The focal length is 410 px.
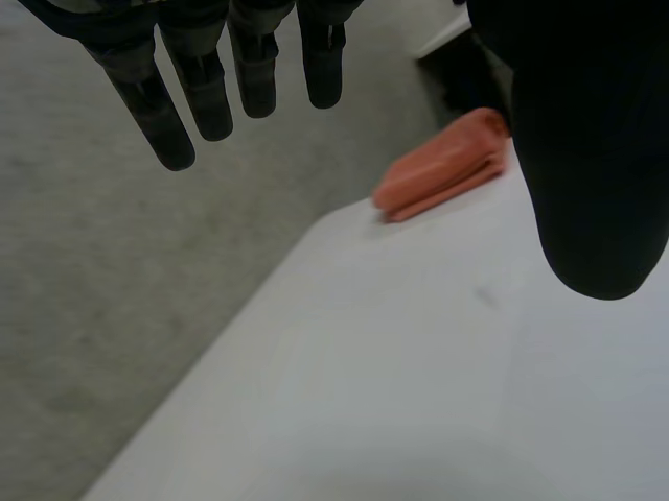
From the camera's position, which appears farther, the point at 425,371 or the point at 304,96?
the point at 304,96

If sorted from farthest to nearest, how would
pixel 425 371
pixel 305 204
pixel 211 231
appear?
1. pixel 305 204
2. pixel 211 231
3. pixel 425 371

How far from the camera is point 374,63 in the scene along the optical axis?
1.383 metres

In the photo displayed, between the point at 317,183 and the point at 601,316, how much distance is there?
0.801 metres

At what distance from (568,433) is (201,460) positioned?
37.5 cm

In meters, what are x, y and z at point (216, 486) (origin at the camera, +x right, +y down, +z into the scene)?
(-0.117, 0.230, 0.401)

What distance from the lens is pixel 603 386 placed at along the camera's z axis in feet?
0.848

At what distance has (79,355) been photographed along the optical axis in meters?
0.577

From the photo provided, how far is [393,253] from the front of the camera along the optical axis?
589 millimetres

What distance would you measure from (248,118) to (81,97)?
0.336 m

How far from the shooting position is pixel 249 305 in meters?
0.783

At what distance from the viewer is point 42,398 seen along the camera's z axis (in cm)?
53.5

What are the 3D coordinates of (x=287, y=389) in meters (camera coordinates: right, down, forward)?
(-0.054, 0.154, 0.463)

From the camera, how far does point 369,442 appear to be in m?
0.334

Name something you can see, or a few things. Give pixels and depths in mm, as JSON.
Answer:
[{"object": "orange cloth", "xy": [443, 167], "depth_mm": 612}]

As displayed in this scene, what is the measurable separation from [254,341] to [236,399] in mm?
123

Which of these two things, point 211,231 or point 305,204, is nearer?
point 211,231

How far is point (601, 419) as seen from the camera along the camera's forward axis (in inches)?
9.60
